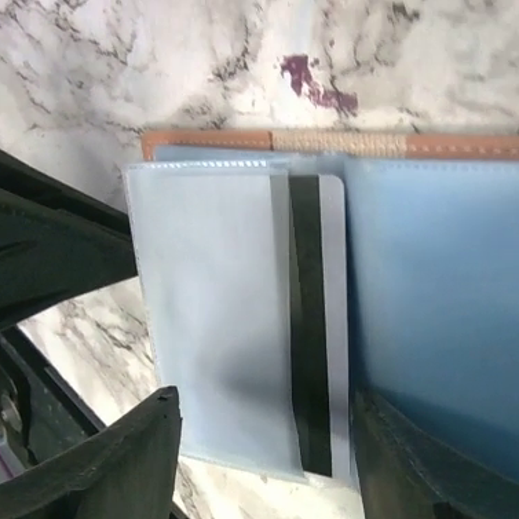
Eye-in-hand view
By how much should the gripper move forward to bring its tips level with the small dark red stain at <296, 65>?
The forward distance from the fingertips along the gripper's axis to the small dark red stain at <296, 65> is 5.5 cm.
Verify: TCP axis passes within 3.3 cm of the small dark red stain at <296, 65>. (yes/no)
no
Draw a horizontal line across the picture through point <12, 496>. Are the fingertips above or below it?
The fingertips appear above point <12, 496> in the picture.
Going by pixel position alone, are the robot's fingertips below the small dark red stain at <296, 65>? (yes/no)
Yes.
